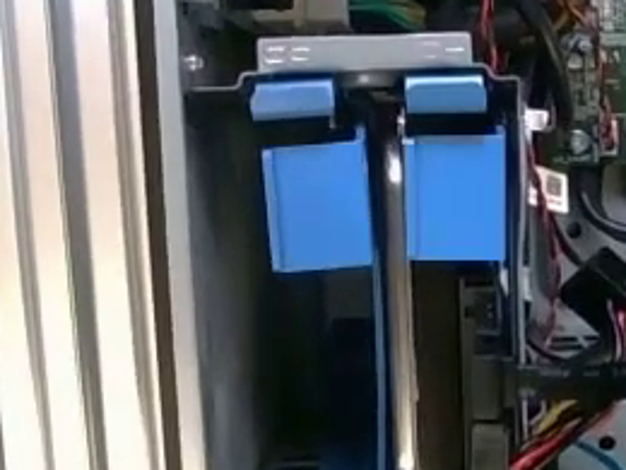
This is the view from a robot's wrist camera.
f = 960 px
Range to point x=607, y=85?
0.323 meters
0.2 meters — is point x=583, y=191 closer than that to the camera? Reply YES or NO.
NO
